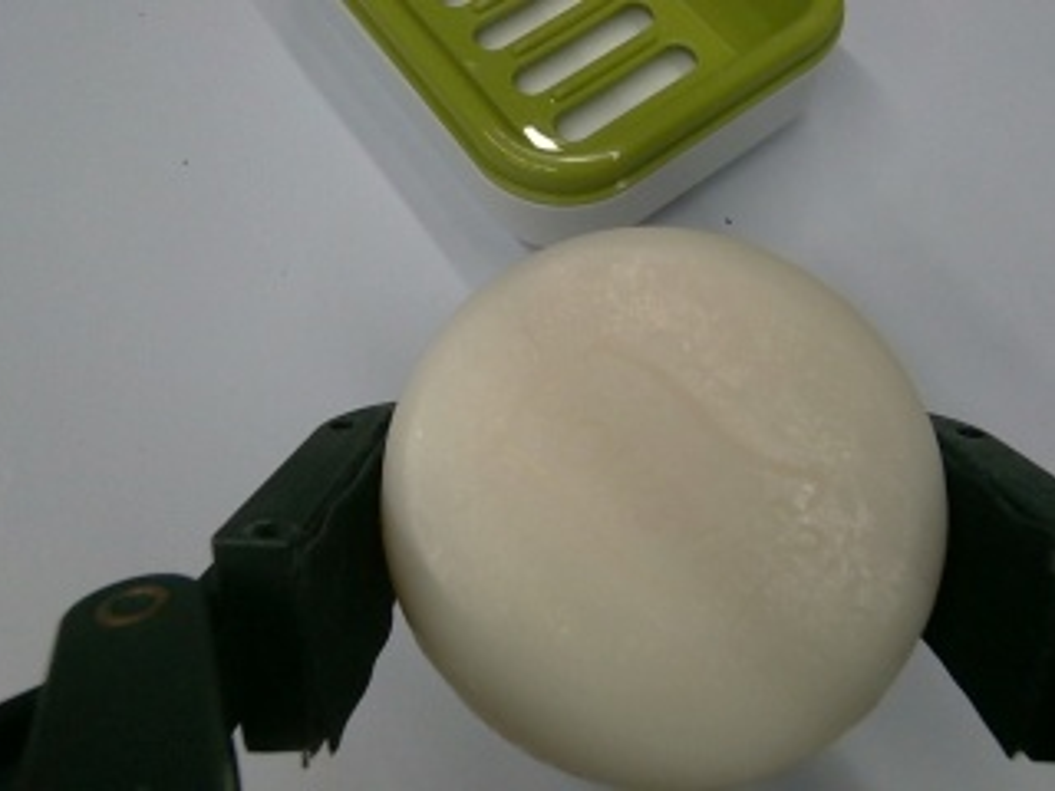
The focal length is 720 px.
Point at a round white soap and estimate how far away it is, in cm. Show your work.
Pixel: (667, 509)
Opposite edges: (440, 343), (888, 679)
Size in pixels = √((888 - 440)² + (679 - 343)²) = 560 px
Actual size ≈ 5.8 cm
Distance from the camera = focal length × actual size / size in pixels = 720 × 5.8 / 560 = 7.5 cm
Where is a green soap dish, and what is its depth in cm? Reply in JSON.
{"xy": [595, 97], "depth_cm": 17.3}
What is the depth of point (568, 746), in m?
0.069
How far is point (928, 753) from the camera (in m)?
0.140
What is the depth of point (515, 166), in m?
0.141
